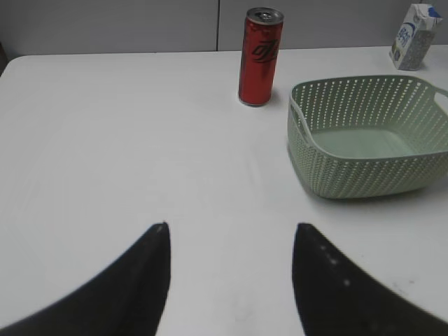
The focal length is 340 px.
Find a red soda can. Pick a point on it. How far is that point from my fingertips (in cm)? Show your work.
Where the fingertips would meet: at (230, 247), depth ≈ 12.0 cm
Red soda can: at (260, 57), depth ≈ 49.5 cm
Forward = object depth − fingertip depth = 49.5 − 12.0 = 37.5 cm
Right of the fingertips ≈ 5.0 cm
Down from the fingertips ≈ -17.5 cm
Distance = √(forward² + right² + down²) = √(37.5² + 5.0² + (-17.5)²) = 41.7 cm
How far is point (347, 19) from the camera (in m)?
0.657
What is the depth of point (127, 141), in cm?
47.9
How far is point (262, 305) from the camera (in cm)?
33.1
